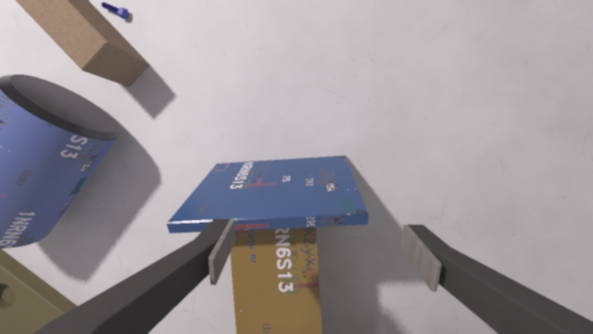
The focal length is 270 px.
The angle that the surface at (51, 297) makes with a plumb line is 1 deg.
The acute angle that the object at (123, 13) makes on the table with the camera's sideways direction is 23 deg.
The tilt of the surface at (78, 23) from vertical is 90 deg.
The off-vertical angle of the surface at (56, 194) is 13 deg.
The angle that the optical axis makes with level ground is 85 deg.
